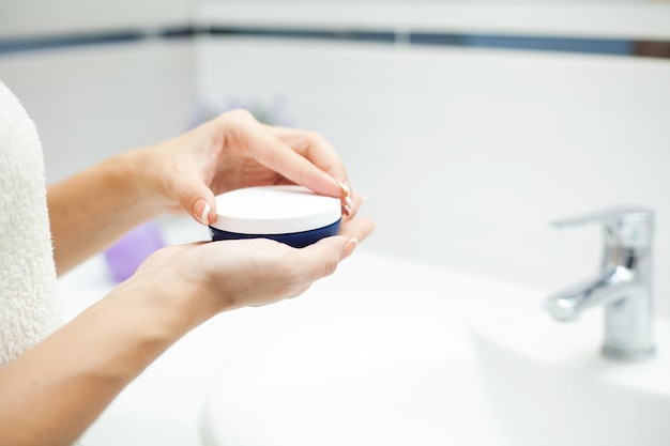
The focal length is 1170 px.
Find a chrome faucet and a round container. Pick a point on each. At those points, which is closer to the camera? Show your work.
Chrome faucet: pixel (617, 283), depth ≈ 102.0 cm
Round container: pixel (276, 215), depth ≈ 87.2 cm
Depths: 87.2 < 102.0
Closer: round container
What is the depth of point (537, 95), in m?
1.177
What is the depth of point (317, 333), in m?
1.108
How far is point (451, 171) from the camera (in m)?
1.273
